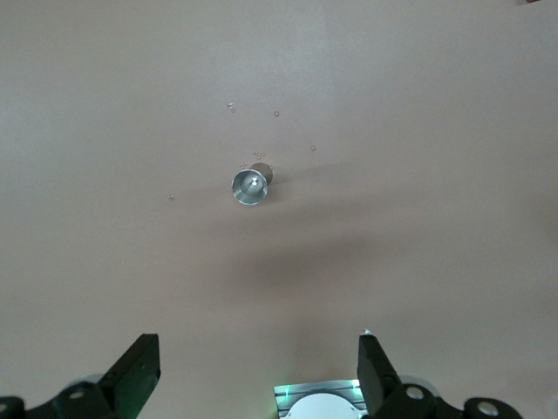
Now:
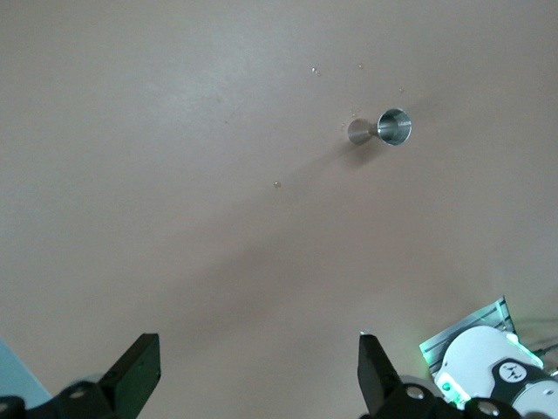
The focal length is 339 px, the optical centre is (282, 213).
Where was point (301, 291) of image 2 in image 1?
[172, 297]
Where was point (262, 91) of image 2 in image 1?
[176, 111]
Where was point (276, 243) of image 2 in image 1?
[160, 248]
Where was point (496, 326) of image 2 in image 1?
[358, 401]
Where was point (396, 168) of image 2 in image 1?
[289, 220]
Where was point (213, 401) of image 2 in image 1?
[79, 357]
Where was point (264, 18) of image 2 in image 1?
[192, 45]
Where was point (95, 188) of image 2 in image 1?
[19, 152]
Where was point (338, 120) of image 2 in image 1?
[242, 158]
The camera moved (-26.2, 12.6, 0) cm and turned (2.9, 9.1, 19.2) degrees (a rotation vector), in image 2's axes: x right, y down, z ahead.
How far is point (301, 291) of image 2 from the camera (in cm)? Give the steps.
Match in image 1: (172, 297)
Lens distortion: small
With the camera's turn undone = (172, 297) rotated by (-2.9, -9.1, -19.2) degrees = (148, 364)
Parallax in x = 148 − 301 = -153 px
Pixels from centre = 148 − 282 = -134 px
Depth = (focal length × move right − pixels from centre × move ahead) ÷ parallax = (339 × (-26.2) − (-134) × 0) ÷ (-153) = (-8881.8 − 0) ÷ (-153) = -8881.8 ÷ (-153) = 58.1 cm
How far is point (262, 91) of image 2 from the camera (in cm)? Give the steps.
Match in image 1: (176, 111)
Lens distortion: small
With the camera's turn undone = (176, 111) rotated by (-2.9, -9.1, -19.2) degrees = (88, 175)
Parallax in x = 88 − 262 = -174 px
Pixels from centre = 88 − 282 = -194 px
Depth = (focal length × move right − pixels from centre × move ahead) ÷ parallax = (339 × (-26.2) − (-194) × 0) ÷ (-174) = (-8881.8 − 0) ÷ (-174) = -8881.8 ÷ (-174) = 51.0 cm
